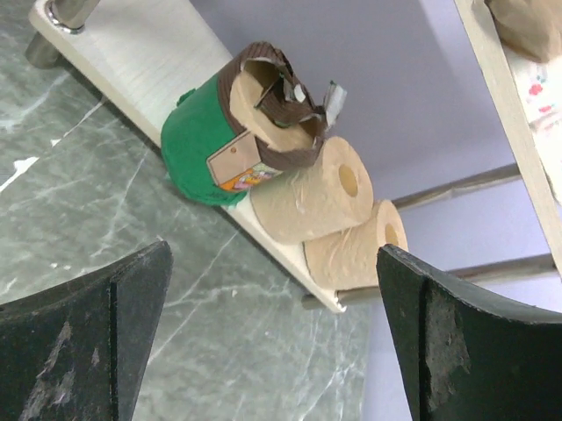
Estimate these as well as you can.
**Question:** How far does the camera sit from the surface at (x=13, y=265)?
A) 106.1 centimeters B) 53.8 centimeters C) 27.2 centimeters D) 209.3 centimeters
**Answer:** C

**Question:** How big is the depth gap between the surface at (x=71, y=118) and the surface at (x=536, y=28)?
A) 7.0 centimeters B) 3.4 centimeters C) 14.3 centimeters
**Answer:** C

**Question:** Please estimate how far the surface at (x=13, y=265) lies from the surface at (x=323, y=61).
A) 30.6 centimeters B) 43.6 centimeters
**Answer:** B

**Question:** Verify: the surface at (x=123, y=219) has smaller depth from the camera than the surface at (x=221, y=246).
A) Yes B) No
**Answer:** A

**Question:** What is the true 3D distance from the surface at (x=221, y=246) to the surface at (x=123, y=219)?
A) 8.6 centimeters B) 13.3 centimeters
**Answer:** B

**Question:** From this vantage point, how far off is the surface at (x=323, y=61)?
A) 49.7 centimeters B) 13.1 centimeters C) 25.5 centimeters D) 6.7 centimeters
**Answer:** A

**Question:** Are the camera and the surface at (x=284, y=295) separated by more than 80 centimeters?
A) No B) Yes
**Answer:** A

